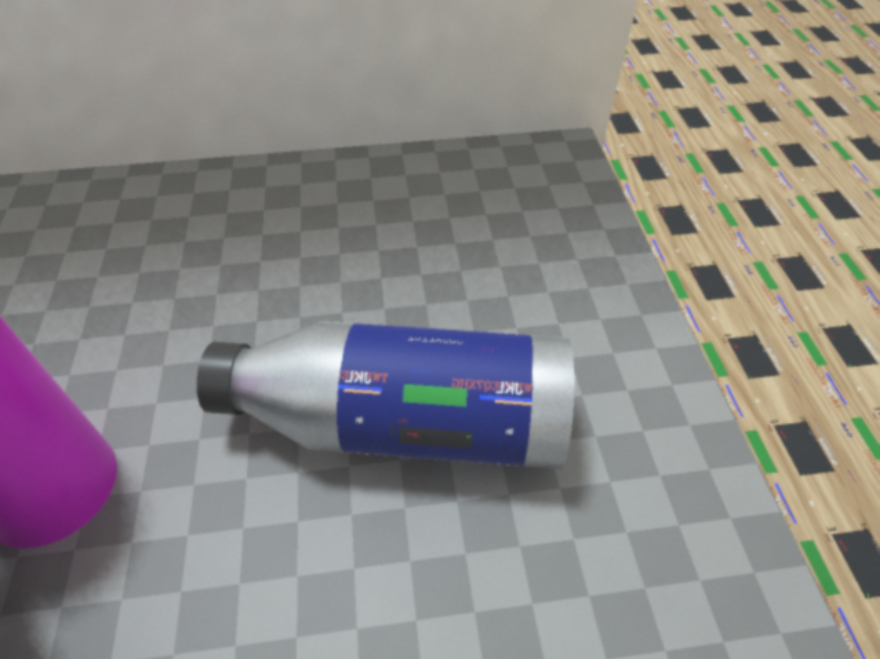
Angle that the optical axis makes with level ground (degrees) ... 51
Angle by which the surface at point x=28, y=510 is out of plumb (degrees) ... 0
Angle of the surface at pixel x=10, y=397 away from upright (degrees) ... 0
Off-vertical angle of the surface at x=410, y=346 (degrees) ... 82
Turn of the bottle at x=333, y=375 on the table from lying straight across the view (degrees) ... 5
